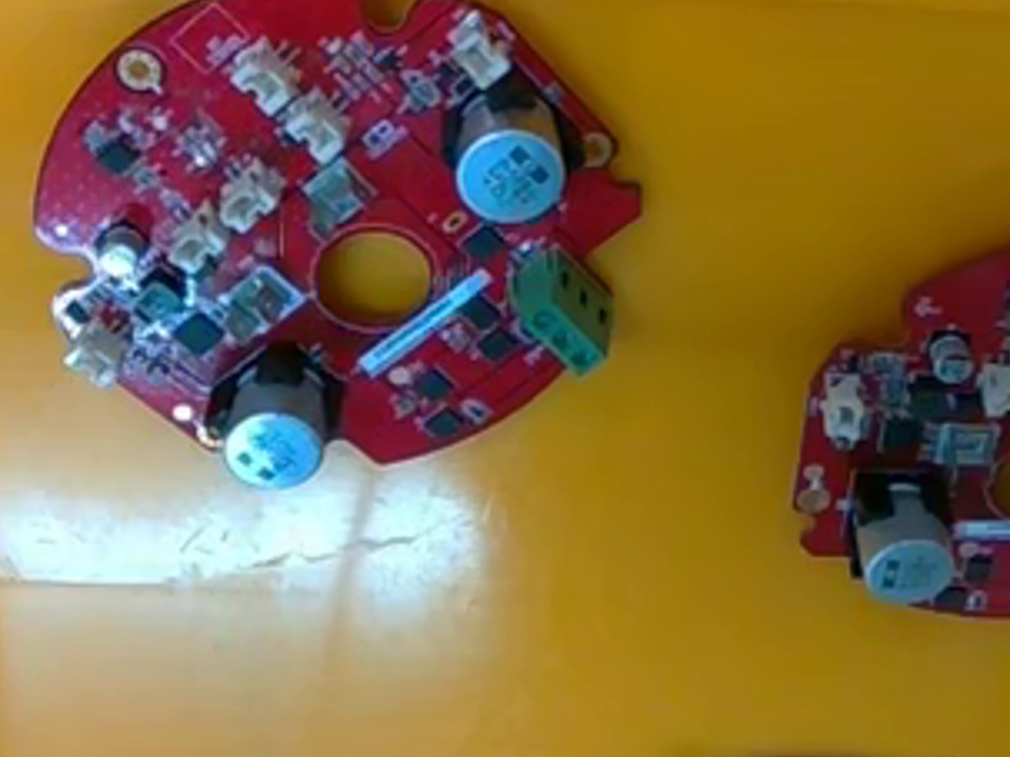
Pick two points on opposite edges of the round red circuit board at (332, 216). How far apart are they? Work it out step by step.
True span: about 8.7 cm
Edges: (41, 184), (594, 246)
Span in pixels = sqrt((594 - 41)^2 + (246 - 184)^2) = 556 px
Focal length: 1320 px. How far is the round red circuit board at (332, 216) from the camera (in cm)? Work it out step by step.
Depth = focal length * true span / span in pixels = 1320 * 8.7 / 556 = 20.7 cm
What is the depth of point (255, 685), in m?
0.26
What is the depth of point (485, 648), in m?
0.26
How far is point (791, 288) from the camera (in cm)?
22.9
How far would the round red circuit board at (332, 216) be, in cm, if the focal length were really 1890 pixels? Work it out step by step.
Depth = focal length * true span / span in pixels = 1890 * 8.7 / 556 = 29.6 cm
